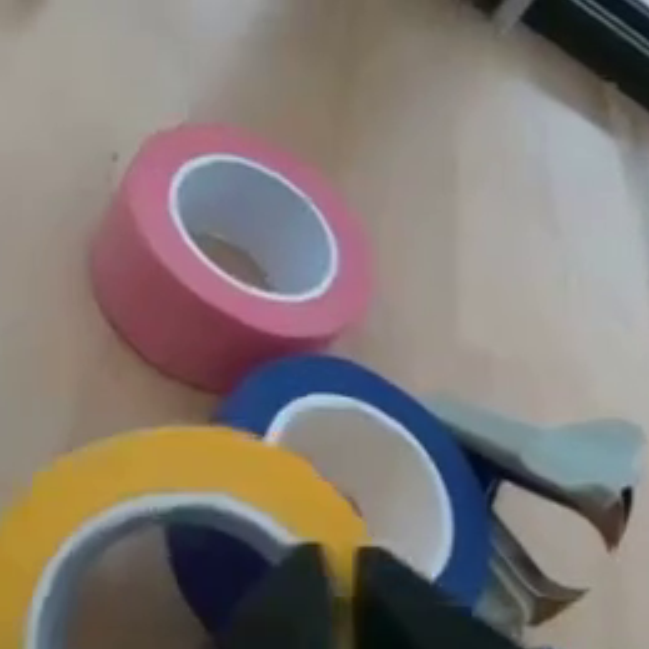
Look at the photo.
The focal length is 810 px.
For a person standing where the camera is and facing the same way, which hand, right or left, is farther from the yellow tape roll near [198, 475]?

right

Suppose the left side of the image were blacked out. Would the yellow tape roll near [198, 475] be hidden?

yes

Which of the yellow tape roll near [198, 475] or the pink tape roll near [213, 185] would a ball rolled straight from the camera at constant speed take longer to hit, if aimed at each in turn?

the pink tape roll

